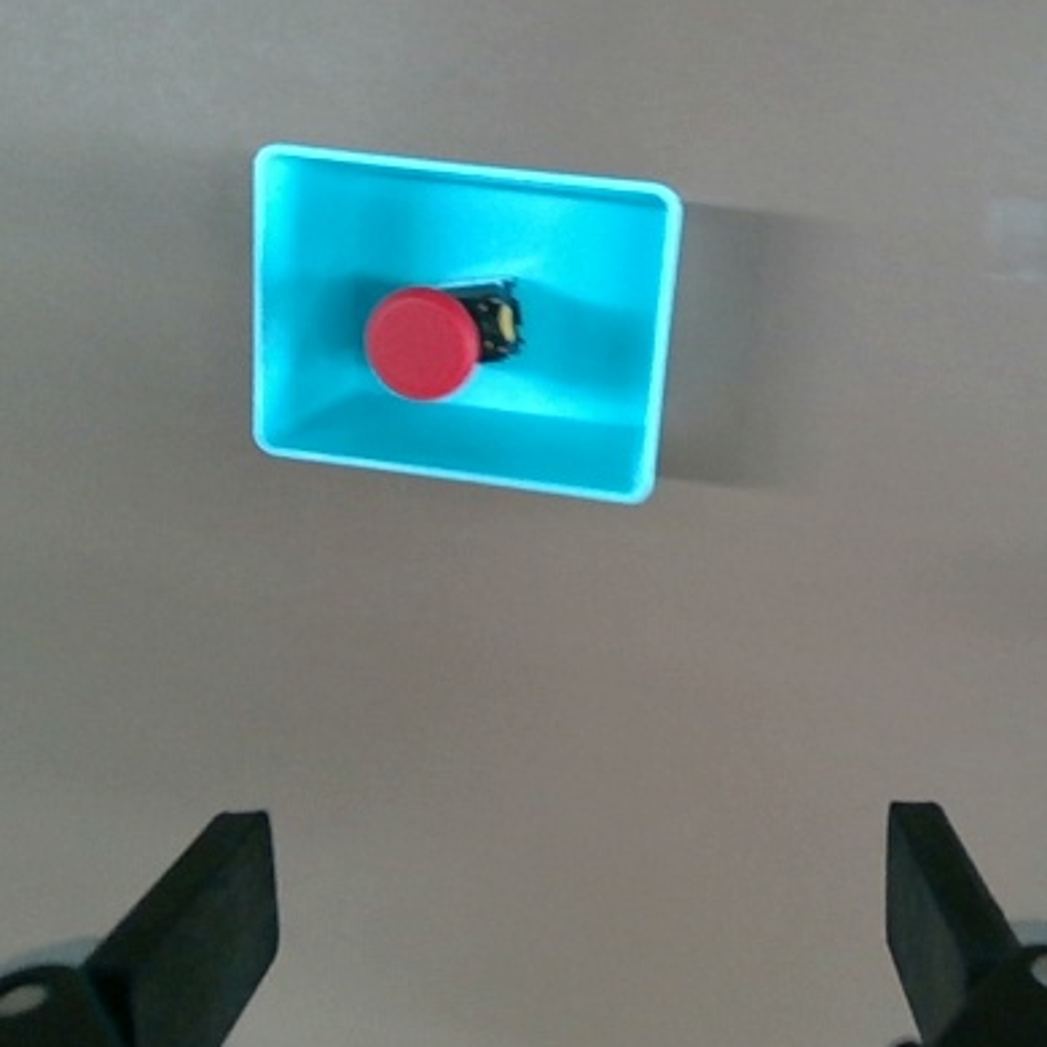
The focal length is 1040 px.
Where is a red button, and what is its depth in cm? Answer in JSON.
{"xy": [420, 334], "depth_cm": 34.2}
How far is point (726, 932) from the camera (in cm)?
48.4
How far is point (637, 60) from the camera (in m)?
0.39
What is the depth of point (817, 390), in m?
0.41
